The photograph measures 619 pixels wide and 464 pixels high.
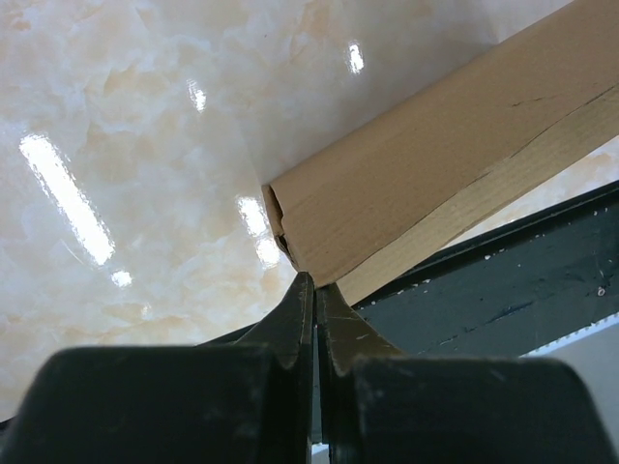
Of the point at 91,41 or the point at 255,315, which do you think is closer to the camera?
the point at 91,41

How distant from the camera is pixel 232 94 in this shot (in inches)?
8.70

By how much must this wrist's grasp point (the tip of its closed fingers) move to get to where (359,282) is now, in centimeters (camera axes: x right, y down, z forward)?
(2.0, 0.5, 3.2)

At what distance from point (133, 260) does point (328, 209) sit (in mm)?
156

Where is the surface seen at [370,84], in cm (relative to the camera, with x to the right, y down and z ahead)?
(3.5, -9.3, 23.6)

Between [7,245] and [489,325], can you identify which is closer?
[7,245]

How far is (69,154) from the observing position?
21.3cm

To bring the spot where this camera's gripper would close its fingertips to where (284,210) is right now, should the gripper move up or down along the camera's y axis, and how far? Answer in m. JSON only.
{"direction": "up", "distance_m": 0.029}

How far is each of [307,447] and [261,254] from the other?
0.190m

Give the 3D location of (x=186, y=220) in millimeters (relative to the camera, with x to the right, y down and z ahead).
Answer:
(-82, -8, 241)

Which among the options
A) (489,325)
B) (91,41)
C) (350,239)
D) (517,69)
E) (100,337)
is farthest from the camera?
(489,325)

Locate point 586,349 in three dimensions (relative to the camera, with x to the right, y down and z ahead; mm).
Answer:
(266, 114, 366)

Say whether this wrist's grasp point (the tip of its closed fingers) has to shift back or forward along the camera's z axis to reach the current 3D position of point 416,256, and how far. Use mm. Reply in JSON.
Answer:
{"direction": "forward", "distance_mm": 36}

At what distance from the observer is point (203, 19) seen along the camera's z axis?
0.204m

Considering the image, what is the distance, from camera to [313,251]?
13.8 cm

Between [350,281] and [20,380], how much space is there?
243 millimetres

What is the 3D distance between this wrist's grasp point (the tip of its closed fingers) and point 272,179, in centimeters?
11.2

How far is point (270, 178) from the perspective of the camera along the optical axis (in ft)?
0.799

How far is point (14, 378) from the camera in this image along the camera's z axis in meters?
0.253

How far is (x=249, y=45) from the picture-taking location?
0.214 m

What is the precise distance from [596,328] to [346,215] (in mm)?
348

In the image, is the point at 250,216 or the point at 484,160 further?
the point at 250,216

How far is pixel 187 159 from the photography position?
228 millimetres

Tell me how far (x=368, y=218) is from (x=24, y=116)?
7.71 inches

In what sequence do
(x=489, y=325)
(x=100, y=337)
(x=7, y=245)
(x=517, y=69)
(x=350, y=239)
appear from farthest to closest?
(x=489, y=325) > (x=100, y=337) > (x=7, y=245) > (x=517, y=69) > (x=350, y=239)

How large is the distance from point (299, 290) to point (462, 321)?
243 millimetres

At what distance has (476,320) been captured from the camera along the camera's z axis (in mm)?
321
